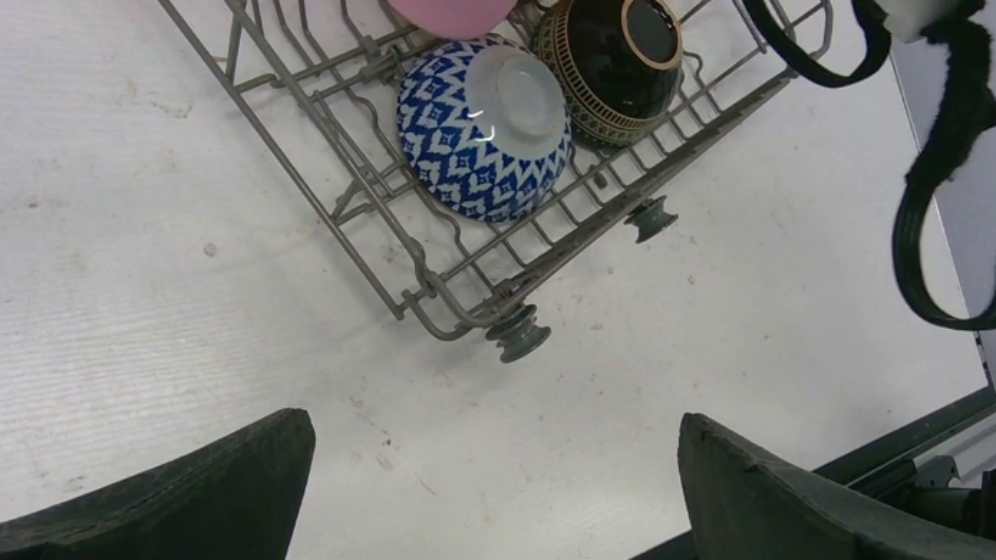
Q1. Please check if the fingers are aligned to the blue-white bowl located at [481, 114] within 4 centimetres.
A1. no

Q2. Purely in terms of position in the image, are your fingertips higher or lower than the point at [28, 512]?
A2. In the image, the fingertips appear higher than the point at [28, 512].

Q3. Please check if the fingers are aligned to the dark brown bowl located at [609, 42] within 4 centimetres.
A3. no

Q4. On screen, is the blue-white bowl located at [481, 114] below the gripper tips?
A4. No.

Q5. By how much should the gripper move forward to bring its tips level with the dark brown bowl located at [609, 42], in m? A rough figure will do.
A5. Moving straight along its axis, the tool tip reaches the level of the dark brown bowl located at [609, 42] after 0.32 metres.

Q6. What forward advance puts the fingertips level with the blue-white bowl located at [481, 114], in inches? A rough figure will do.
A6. Only counting the approach direction, the blue-white bowl located at [481, 114] is forward of the fingertip plane by 9 inches.

